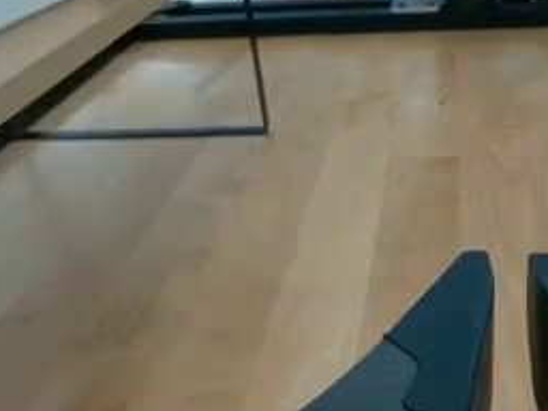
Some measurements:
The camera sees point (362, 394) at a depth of 0.064 m.
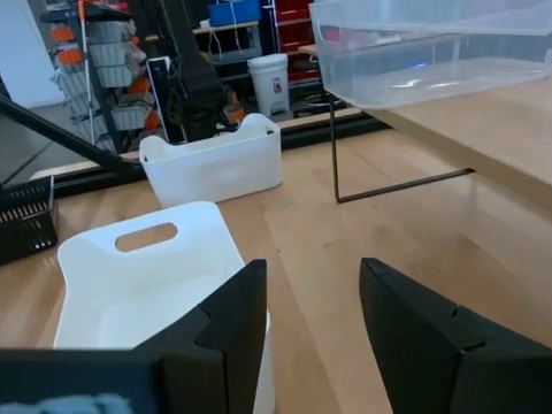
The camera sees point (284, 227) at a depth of 0.437 m.
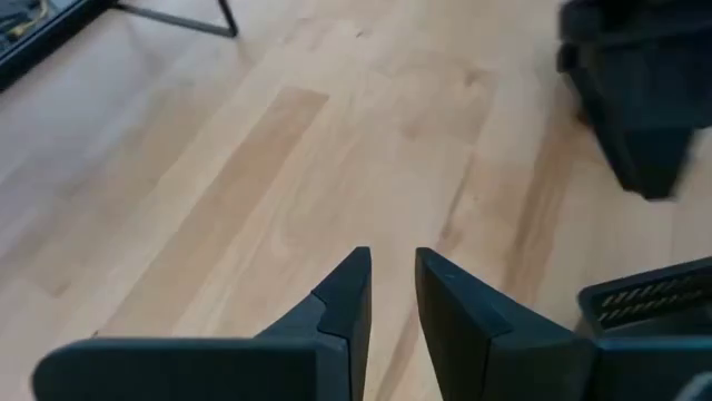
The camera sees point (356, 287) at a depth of 0.078 m.
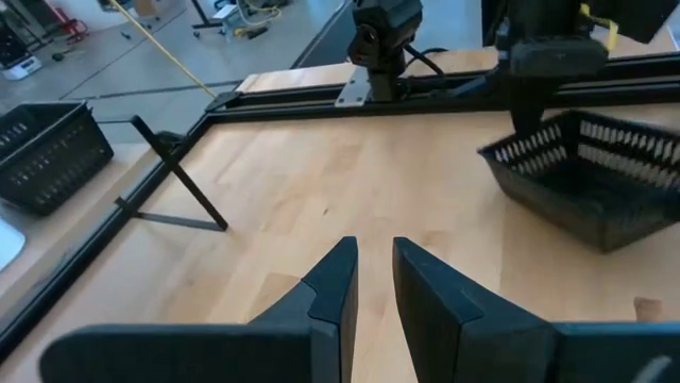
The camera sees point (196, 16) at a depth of 4.248 m.
